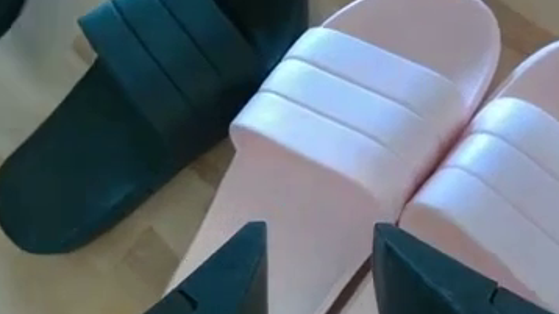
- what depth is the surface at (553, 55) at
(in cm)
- Looks like 24.0cm.
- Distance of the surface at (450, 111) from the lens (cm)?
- Looks like 23.9cm.
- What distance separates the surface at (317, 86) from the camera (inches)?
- The camera is 9.8in from the surface at (317, 86).
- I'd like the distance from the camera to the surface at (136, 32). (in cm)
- The depth is 27.8cm.
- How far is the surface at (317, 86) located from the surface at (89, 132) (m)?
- They're about 0.148m apart.
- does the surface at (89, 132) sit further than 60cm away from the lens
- no
